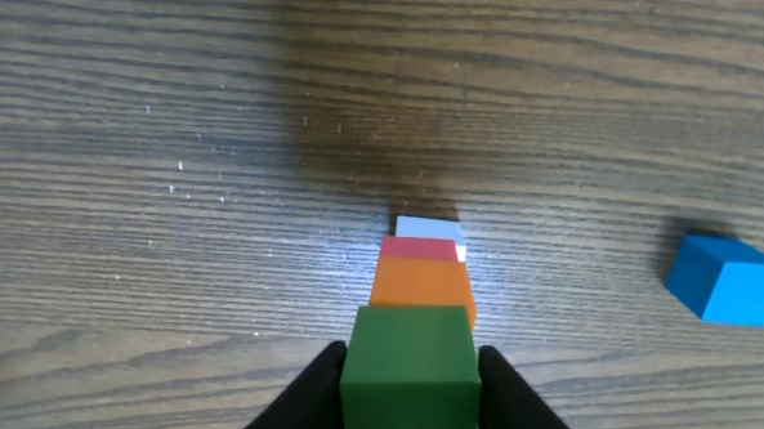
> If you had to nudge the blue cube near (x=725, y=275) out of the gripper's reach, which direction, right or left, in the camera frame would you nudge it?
right
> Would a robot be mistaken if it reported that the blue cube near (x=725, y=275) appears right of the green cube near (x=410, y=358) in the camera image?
no
